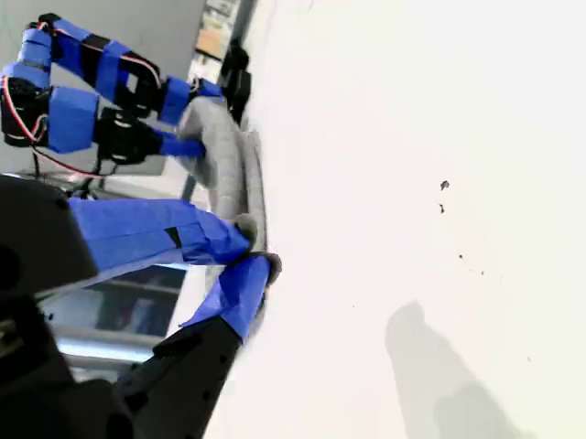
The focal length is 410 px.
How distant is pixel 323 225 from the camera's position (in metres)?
0.217

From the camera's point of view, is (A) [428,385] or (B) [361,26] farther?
(B) [361,26]

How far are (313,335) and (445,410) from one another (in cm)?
8.9

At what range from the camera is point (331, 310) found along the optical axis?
0.612 feet

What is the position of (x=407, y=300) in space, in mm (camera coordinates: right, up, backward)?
(38, -28, -140)

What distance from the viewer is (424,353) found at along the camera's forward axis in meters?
0.127

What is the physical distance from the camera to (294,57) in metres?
0.369

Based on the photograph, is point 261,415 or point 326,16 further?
point 326,16

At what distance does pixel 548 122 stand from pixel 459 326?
0.194 feet

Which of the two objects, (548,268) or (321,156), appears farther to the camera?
(321,156)

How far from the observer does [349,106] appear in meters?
0.225

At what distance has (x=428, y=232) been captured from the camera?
140mm

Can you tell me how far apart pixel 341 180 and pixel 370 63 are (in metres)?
0.062

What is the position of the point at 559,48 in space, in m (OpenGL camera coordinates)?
(0.068, 0.044, -0.107)

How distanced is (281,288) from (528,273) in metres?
0.167

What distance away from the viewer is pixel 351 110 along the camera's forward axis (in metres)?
0.221

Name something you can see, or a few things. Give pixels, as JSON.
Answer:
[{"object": "towel", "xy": [224, 165]}]

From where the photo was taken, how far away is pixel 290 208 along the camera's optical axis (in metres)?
0.274
